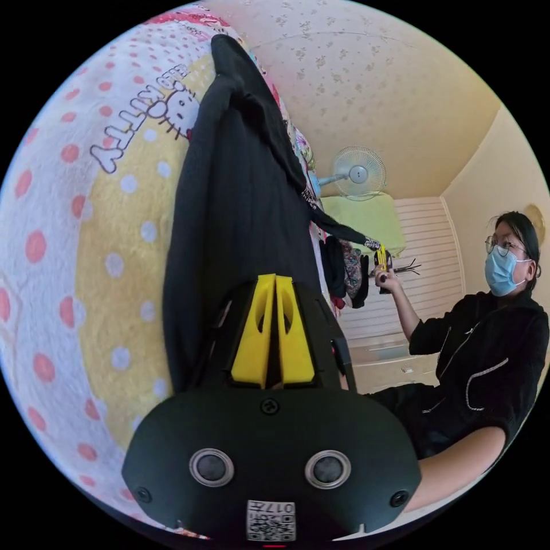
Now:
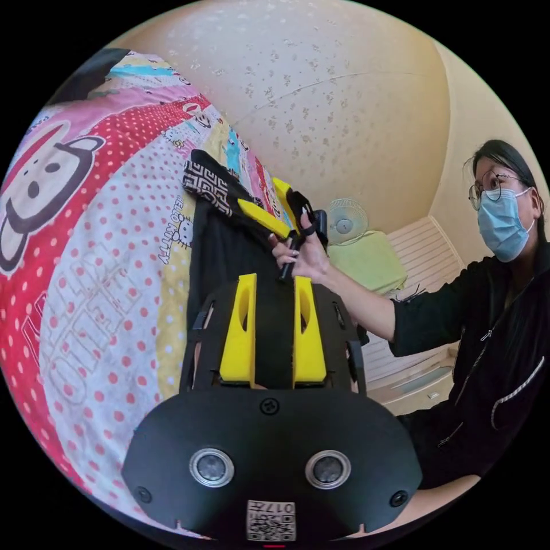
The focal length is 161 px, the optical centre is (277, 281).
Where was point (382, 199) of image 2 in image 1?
[401, 163]
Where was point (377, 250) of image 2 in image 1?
[382, 213]
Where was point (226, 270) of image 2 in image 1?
[255, 202]
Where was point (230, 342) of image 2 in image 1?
moved
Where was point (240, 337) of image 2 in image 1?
moved
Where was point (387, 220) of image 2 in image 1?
[398, 186]
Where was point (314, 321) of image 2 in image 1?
moved
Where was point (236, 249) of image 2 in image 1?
[264, 171]
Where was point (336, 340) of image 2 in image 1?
on the gripper
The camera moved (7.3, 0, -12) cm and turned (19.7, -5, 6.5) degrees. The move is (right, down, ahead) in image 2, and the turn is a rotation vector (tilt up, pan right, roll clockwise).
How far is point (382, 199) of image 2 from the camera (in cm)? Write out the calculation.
Same point in image 1: (401, 163)
Lens distortion: too large to triangulate
Depth by eye ≈ 164.5 cm
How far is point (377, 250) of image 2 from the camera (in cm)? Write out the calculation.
Same point in image 1: (382, 213)
Lens distortion: too large to triangulate
Depth by eye ≈ 207.7 cm
